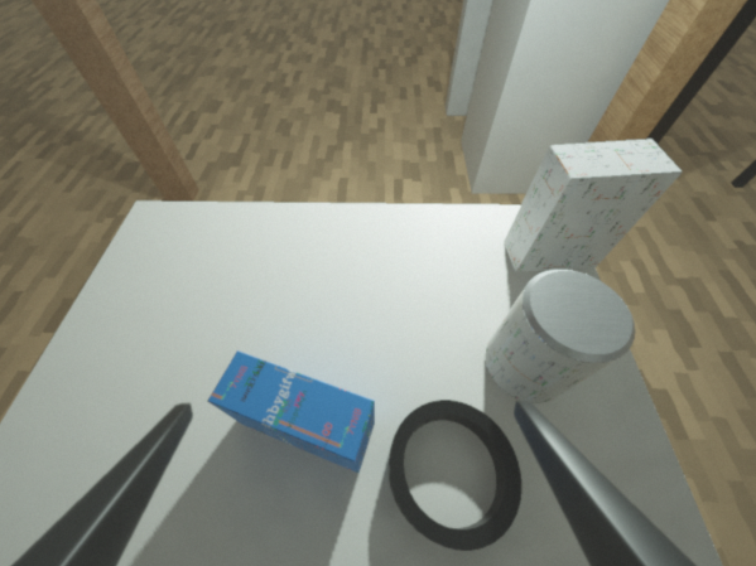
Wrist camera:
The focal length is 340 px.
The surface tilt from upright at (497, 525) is 89 deg.
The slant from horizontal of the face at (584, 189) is 90 deg.
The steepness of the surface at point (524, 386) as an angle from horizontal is 90 deg.
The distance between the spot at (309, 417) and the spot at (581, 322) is 196mm.
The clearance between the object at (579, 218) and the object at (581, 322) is 72mm.
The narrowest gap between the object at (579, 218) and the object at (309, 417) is 229mm.
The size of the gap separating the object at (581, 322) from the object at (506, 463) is 36mm.
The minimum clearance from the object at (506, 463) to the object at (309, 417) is 18mm.
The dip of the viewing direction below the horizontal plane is 57 deg.
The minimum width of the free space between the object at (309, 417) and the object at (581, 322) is 117mm.
